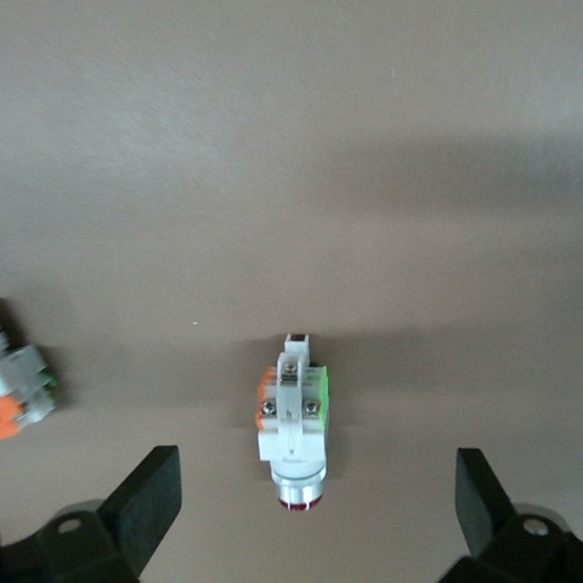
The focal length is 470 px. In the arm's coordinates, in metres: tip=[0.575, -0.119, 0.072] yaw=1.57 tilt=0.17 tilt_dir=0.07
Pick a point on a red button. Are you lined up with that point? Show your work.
Red button: at (294, 422)
Spot straight below the gripper: (322, 408)
Gap right in the picture ≈ -0.013 m
Gap up in the picture ≈ -0.004 m
Picture right, in the arm's axes = (cos(yaw), sin(yaw)) = (cos(1.57), sin(1.57)) = (0.001, 1.000)
Picture up, in the arm's axes = (-sin(yaw), cos(yaw)) = (-1.000, 0.001)
Move = gap right · picture right + gap up · picture up = -0.013 · (0.001, 1.000) + (-0.004) · (-1.000, 0.001) = (0.004, -0.013) m
Goal = tip + move = (0.575, -0.119) + (0.004, -0.013) = (0.579, -0.132) m
Length of the move = √(0.004² + (-0.013)²) = 0.014 m
Lined up (within 0.02 m)? 0.014 < 0.02, so yes
